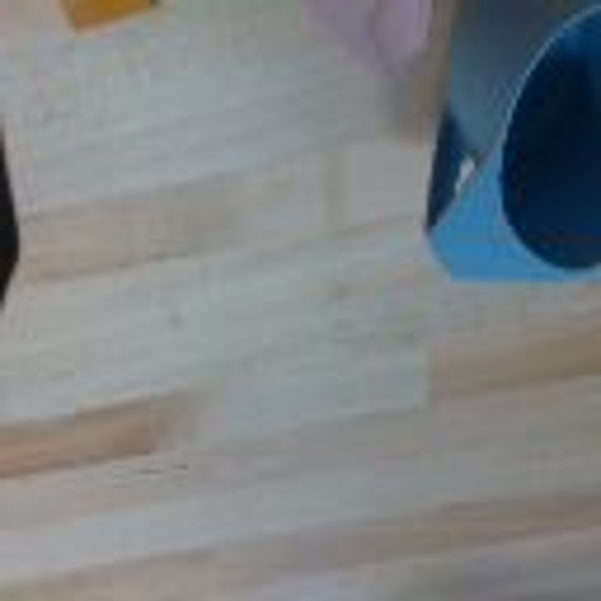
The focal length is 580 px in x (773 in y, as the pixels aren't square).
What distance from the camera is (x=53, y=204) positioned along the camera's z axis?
0.358 m

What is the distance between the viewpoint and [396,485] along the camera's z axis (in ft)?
1.470

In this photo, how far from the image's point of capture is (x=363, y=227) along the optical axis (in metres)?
0.368

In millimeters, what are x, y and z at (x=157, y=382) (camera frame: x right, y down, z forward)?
(-101, 44, 408)

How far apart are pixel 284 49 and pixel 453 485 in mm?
276

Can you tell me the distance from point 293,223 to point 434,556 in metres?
0.250

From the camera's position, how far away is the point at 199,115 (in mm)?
339

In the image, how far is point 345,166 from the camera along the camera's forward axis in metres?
0.353

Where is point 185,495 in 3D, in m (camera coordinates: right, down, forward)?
(-0.089, 0.113, 0.446)

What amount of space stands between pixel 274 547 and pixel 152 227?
22.2 cm

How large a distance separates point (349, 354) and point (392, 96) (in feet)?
0.444

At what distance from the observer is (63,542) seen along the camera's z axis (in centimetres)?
46.2

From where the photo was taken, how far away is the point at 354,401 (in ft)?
1.370

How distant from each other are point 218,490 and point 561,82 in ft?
1.040

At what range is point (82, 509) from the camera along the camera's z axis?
17.68 inches

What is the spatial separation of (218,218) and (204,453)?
143 mm

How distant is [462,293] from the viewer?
38.8 cm

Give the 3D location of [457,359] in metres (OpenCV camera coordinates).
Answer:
(0.109, 0.032, 0.407)
